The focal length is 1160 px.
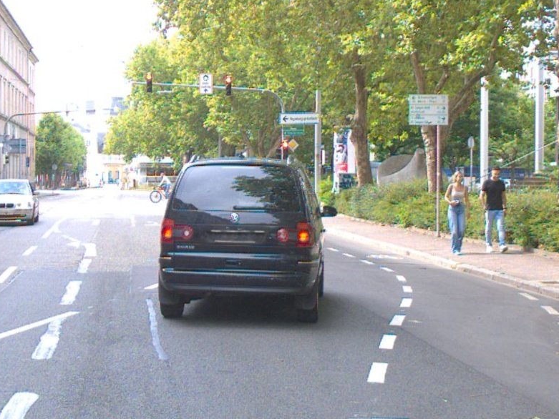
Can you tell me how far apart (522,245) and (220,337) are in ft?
47.4

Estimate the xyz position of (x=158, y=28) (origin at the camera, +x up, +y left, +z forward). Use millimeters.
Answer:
(6569, 4582, 43562)

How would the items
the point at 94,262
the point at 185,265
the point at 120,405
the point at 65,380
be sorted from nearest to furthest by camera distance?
the point at 120,405 → the point at 65,380 → the point at 185,265 → the point at 94,262

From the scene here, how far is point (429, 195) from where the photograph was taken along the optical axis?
33845 mm

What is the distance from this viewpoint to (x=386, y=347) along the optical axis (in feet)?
35.6

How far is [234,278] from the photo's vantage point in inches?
465

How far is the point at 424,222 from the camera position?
32803 millimetres

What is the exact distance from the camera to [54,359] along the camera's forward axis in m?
9.75

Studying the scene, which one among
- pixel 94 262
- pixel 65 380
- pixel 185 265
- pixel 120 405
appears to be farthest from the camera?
pixel 94 262

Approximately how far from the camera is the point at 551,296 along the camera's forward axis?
16950 millimetres

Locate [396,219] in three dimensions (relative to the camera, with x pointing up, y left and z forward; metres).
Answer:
(-0.28, -3.56, 35.74)

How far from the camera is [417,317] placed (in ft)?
44.6

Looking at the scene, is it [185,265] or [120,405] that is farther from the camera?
[185,265]

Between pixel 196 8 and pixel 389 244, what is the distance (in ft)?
48.4

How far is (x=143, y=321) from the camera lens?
1240 cm

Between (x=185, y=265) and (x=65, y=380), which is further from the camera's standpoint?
(x=185, y=265)

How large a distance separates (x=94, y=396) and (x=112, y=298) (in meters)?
6.56

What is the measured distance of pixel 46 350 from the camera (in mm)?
10190

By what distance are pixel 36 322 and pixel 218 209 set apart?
228 centimetres

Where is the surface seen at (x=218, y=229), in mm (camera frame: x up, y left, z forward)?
(-198, 627, 11889)

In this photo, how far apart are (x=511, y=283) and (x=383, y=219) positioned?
18.6 m

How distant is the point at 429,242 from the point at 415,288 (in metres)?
11.2
